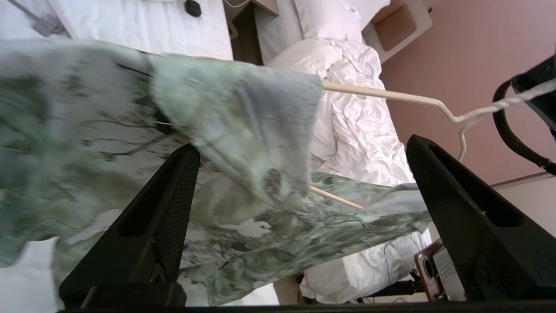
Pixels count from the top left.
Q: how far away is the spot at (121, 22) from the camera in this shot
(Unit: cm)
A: About 78.8 cm
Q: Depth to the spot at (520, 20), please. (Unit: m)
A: About 1.914 m
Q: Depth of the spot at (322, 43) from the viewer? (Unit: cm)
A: About 138.9 cm
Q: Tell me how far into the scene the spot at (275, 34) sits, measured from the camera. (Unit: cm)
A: About 161.3 cm
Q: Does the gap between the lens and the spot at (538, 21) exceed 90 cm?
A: Yes
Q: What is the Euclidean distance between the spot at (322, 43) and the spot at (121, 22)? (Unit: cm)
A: About 91.4 cm
